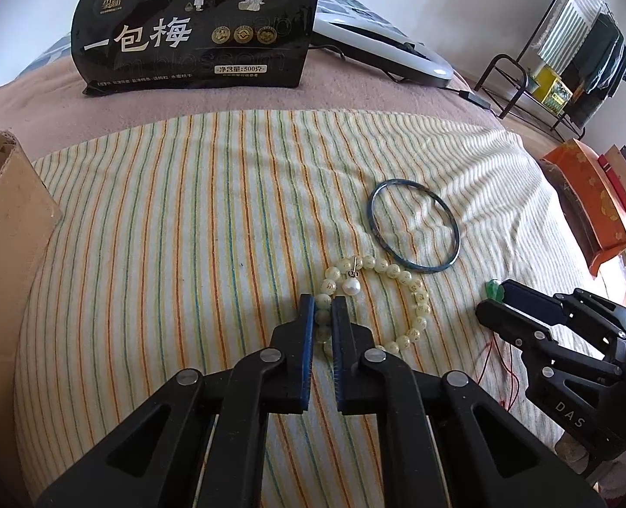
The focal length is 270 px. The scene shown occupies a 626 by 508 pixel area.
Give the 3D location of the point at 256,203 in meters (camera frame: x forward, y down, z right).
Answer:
(0.144, -0.027, -0.031)

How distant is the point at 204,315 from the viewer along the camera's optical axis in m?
0.11

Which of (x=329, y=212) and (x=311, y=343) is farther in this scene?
(x=329, y=212)

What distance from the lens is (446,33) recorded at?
43.97 inches

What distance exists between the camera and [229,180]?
147 mm

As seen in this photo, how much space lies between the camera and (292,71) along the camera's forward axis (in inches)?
7.86

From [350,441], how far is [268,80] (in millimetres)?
269

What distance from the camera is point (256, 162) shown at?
0.515ft

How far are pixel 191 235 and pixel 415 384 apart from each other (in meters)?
0.12

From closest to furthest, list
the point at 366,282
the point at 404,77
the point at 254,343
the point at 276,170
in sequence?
the point at 254,343 < the point at 366,282 < the point at 276,170 < the point at 404,77

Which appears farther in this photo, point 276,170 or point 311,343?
point 276,170

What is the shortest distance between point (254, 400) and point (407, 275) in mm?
108

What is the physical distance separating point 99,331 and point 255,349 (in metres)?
0.08

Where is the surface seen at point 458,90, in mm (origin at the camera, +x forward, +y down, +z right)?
(333, -266, 239)

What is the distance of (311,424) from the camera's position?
10.2cm

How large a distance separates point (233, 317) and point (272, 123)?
13.6 centimetres

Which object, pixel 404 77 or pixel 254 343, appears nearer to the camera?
pixel 254 343

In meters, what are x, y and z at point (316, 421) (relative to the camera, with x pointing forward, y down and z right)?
(0.103, 0.075, 0.001)

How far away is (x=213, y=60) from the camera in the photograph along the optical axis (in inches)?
6.83

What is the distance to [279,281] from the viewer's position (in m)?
0.13

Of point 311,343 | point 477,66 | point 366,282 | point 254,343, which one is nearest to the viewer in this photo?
point 311,343

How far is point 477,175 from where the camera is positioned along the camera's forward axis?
0.21m

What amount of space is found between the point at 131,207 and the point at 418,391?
160 mm
